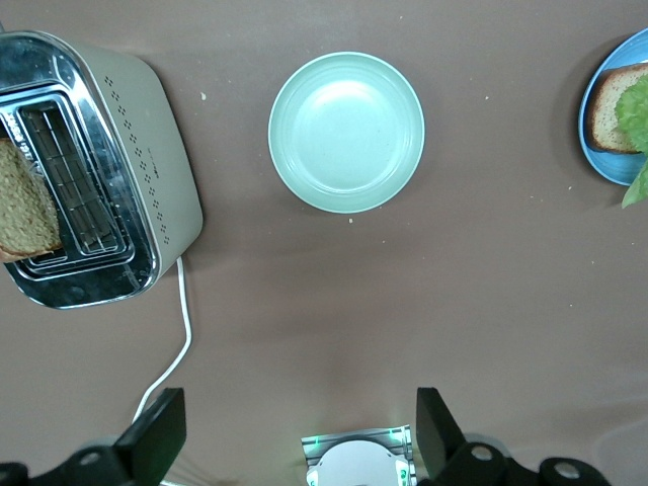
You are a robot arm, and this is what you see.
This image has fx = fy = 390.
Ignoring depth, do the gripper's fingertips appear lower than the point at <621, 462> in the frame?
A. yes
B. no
B. no
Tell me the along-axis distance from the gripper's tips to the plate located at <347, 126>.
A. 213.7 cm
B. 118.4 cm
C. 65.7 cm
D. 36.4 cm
D. 36.4 cm
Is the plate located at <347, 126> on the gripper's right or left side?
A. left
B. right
B. right
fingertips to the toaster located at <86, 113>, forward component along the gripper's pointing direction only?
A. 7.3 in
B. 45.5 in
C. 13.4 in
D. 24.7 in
A. 7.3 in
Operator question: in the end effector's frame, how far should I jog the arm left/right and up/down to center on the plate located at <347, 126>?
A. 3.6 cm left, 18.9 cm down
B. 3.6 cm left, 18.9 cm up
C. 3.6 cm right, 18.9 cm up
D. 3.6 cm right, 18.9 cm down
C. 3.6 cm right, 18.9 cm up
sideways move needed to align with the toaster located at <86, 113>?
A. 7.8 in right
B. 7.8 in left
B. 7.8 in left
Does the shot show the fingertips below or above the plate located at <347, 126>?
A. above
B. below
B. below
